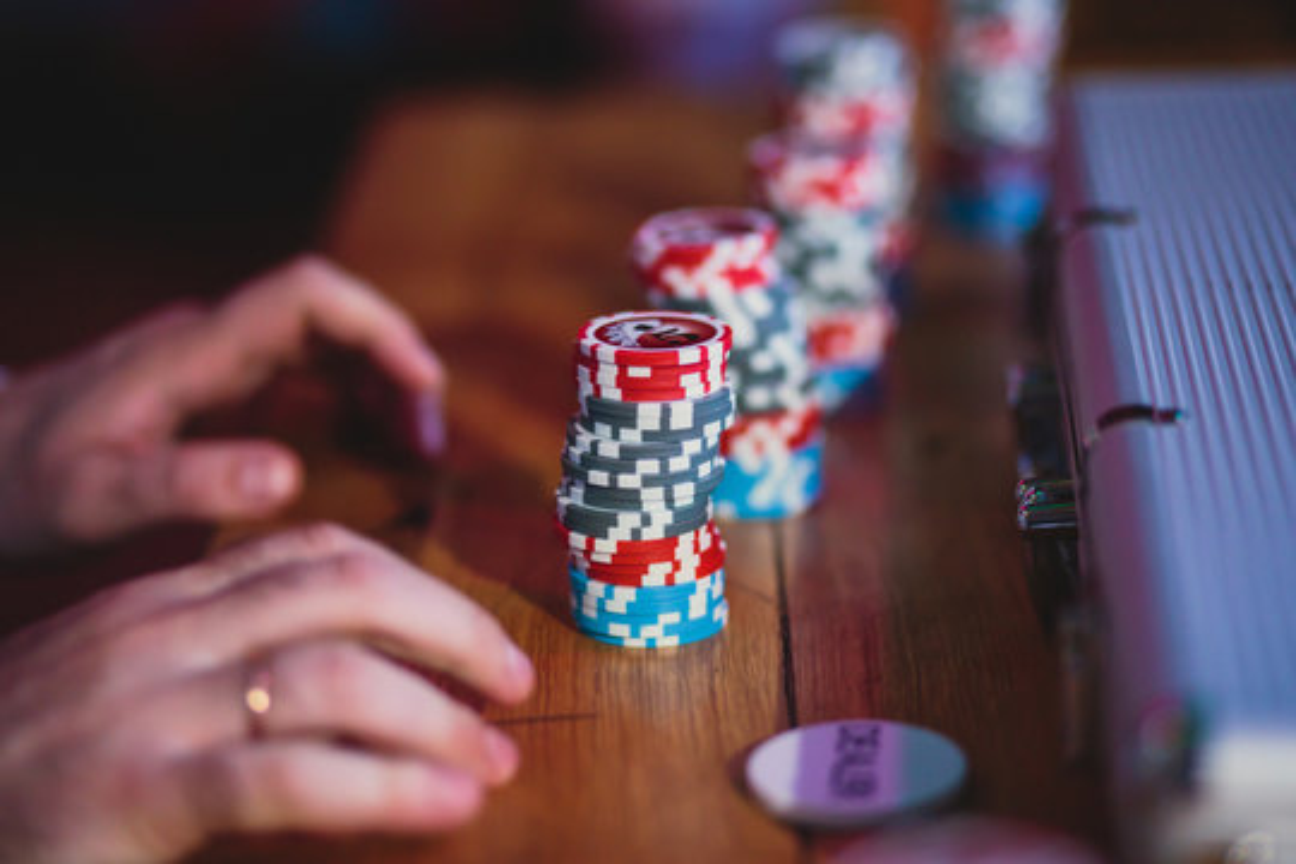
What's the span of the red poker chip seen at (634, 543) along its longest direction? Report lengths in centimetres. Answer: approximately 3.9 cm
